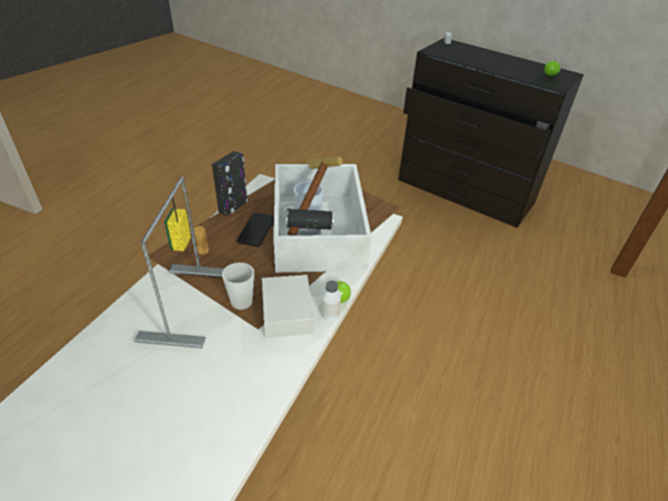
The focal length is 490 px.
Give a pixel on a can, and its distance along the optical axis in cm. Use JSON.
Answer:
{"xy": [308, 218], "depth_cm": 134.6}

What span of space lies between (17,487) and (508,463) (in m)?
1.418

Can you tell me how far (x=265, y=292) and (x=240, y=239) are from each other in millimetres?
283

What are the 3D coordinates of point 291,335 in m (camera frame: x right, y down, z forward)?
(-0.103, 0.207, 1.194)

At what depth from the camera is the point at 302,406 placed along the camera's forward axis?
1780mm

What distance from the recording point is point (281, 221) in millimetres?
1538

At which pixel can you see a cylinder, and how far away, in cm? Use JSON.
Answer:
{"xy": [200, 239], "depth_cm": 137.6}

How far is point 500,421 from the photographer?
1.759 meters

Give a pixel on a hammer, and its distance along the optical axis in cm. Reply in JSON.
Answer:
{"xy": [315, 182], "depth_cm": 142.8}

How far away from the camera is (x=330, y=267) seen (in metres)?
1.369

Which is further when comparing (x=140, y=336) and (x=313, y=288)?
(x=313, y=288)

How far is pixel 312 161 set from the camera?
1.491 meters

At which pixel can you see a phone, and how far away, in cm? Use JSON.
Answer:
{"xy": [255, 229], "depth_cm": 149.3}

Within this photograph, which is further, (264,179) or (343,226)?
(264,179)

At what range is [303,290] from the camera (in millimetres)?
1240

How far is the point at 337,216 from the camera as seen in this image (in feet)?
5.152

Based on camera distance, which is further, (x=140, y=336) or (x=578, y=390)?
(x=578, y=390)

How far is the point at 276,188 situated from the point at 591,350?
4.956ft

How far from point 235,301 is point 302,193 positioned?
0.475m

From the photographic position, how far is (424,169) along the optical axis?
2.821 m

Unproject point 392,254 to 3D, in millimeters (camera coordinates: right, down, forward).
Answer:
(293, 17, 2454)
